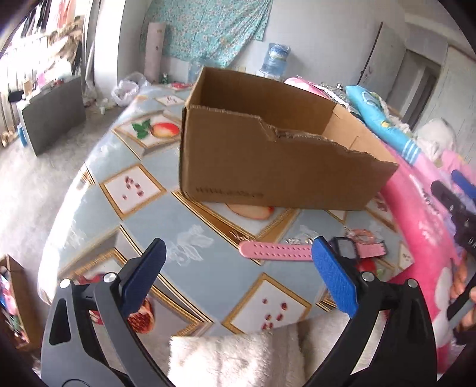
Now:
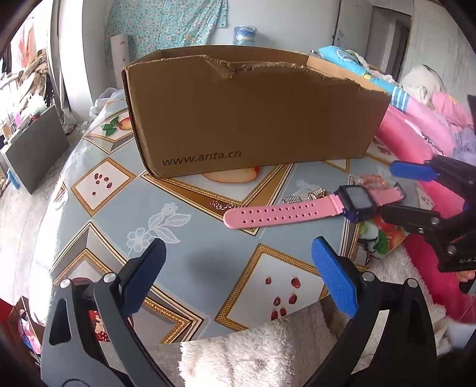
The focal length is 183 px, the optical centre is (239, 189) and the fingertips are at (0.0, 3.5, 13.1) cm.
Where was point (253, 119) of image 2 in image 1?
[281, 173]
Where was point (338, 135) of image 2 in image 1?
[344, 193]
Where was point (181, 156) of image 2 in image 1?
[213, 187]
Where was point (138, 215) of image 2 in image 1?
[168, 229]
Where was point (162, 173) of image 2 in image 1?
[192, 196]
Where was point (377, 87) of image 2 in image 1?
[389, 150]
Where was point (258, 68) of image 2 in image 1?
[298, 137]
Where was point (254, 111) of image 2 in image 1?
[284, 168]
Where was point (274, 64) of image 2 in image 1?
[310, 136]
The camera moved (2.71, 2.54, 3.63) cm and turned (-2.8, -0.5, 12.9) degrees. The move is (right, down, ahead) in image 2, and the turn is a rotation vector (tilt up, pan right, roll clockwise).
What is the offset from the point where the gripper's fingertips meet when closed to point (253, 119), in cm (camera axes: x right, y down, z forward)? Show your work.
Match in image 1: (281, 173)
Lens distortion: too large to triangulate
Depth ≈ 15.1 cm
Right of the camera ≈ 1.2 cm
Down from the camera ≈ -6.1 cm
Offset = (right, down, depth) - fingertips = (1.2, -6.1, 15.1) - (0.0, 3.5, 13.1) = (1.2, -9.6, 2.0) cm
Between the fingers? no
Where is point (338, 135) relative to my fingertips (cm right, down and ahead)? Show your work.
Match in image 1: (344, 193)
Lens distortion: too large to triangulate
Depth ≈ 18.9 cm
Right of the camera ≈ 11.9 cm
Down from the camera ≈ -6.5 cm
Offset = (right, down, depth) - fingertips = (11.9, -6.5, 18.9) - (0.0, 3.5, 13.1) = (11.9, -10.0, 5.8) cm
Between the fingers? no
